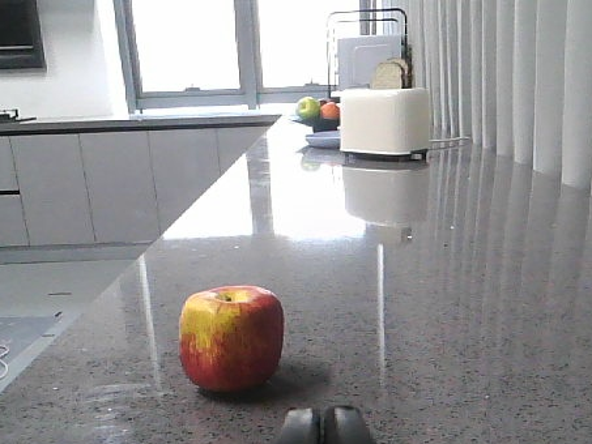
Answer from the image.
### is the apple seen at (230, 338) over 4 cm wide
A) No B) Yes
B) Yes

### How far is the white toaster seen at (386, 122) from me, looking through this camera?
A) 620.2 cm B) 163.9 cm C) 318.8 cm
B) 163.9 cm

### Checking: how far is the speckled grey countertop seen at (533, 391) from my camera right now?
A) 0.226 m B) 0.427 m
B) 0.427 m

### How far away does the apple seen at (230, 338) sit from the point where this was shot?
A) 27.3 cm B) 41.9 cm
B) 41.9 cm

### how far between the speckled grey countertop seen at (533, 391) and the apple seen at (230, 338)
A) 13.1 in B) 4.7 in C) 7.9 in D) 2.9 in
C) 7.9 in

